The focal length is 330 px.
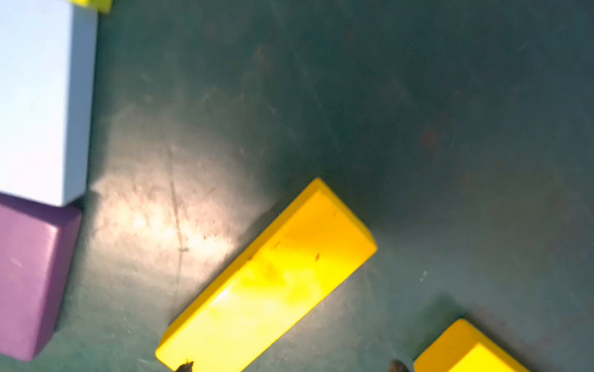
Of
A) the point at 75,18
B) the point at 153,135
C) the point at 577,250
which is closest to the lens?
the point at 75,18

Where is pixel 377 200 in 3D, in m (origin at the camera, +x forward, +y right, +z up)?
(0.129, 0.031, -0.005)

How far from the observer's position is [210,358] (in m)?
0.13

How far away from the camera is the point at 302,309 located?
12.4 centimetres

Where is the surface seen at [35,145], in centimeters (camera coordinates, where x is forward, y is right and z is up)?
(10.3, -8.4, 1.2)

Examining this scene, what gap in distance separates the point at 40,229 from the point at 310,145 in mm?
98

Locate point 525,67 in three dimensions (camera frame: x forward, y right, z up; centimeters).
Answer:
(11.9, 7.8, 3.7)

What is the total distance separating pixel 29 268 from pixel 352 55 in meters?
0.13

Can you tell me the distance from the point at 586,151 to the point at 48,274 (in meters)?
0.20

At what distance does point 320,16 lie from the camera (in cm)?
11.2

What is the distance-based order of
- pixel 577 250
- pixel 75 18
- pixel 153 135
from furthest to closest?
1. pixel 577 250
2. pixel 153 135
3. pixel 75 18

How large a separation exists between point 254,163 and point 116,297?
80mm

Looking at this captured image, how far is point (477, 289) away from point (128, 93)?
0.504 ft

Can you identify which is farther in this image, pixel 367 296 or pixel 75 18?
pixel 367 296

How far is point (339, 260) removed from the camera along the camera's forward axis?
120 mm

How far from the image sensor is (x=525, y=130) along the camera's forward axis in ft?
0.41

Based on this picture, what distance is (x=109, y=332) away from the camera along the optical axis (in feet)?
0.46

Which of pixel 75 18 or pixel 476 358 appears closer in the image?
pixel 75 18

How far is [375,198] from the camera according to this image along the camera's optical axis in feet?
0.42

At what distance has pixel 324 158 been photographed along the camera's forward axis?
0.12m

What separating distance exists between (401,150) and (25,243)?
5.40 inches

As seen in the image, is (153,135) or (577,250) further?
(577,250)

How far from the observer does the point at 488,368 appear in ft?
0.44
